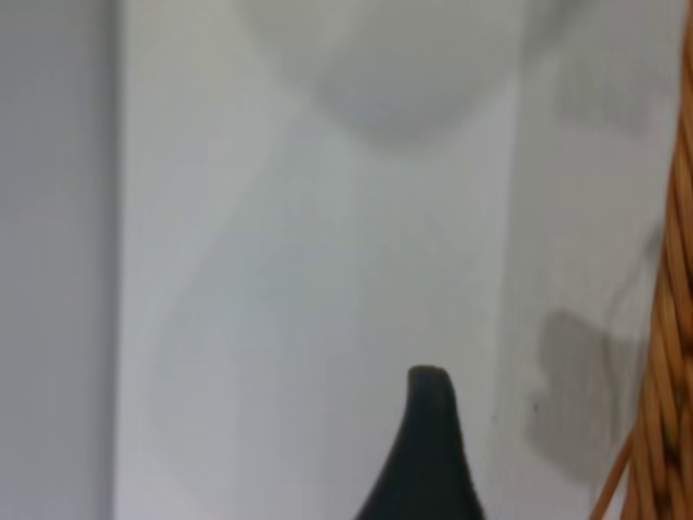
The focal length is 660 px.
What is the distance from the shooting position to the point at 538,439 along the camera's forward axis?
0.244m

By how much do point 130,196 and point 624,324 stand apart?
24.8 centimetres

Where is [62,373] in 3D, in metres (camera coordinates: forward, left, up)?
(0.356, 0.155, -0.056)

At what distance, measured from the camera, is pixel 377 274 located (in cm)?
27.6

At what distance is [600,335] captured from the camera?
231mm

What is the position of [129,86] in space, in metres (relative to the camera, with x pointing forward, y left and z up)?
(0.344, 0.115, 0.094)

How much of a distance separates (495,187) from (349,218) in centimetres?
6.5

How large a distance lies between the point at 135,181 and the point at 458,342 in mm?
192

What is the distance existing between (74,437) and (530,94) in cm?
29.6

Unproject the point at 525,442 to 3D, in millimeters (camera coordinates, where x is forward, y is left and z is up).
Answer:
(246, -63, -65)

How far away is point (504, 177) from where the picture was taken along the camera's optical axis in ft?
0.811

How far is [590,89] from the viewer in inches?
9.10

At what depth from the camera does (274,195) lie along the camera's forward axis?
0.986ft

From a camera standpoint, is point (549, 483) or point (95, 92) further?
point (95, 92)

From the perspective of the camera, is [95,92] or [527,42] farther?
[95,92]

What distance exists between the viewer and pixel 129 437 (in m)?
0.355

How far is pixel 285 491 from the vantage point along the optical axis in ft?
0.999

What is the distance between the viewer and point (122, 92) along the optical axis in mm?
345

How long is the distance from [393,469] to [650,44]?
0.189 metres

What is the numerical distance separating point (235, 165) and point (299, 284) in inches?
2.56
